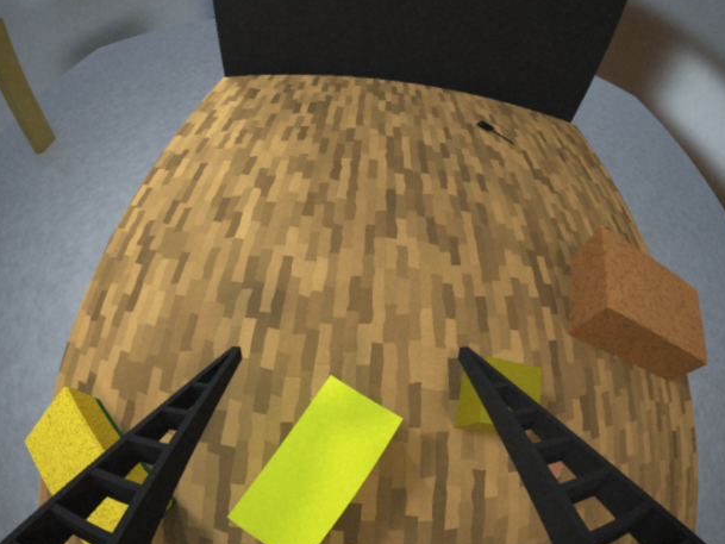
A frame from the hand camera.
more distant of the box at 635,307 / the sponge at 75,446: the box
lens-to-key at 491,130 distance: 358 millimeters
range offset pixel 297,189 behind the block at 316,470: 142 millimeters
